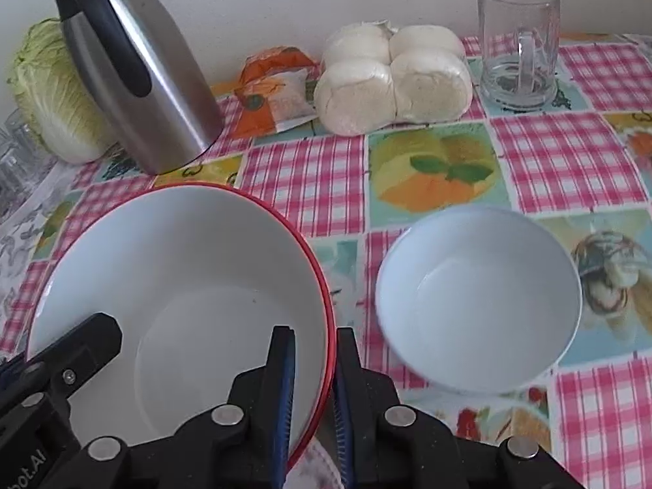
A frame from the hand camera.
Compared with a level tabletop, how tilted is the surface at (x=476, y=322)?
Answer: ~1 degree.
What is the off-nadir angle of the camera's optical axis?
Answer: ~38 degrees.
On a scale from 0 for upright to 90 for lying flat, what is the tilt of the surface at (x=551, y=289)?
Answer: ~43 degrees.
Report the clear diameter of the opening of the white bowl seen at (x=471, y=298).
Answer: ~0.104 meters.
